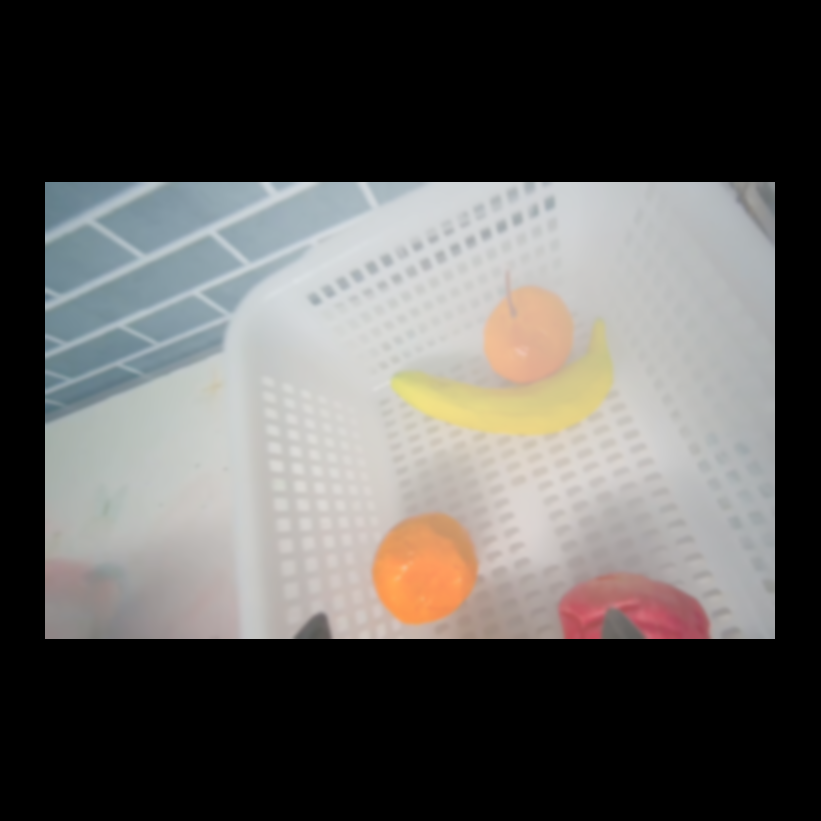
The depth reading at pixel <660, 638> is 14 cm.
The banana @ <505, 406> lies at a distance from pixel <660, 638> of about 14 cm.
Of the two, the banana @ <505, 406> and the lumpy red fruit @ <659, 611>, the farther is the banana.
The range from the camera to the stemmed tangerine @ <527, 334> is 22 cm.
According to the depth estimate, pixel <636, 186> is 18 cm from the camera.
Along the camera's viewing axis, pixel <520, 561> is 22 cm out.
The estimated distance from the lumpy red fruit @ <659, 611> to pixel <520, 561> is 9 cm.
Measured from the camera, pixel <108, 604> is 35 cm away.
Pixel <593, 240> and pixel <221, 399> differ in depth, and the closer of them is pixel <593, 240>.
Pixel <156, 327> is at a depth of 41 cm.
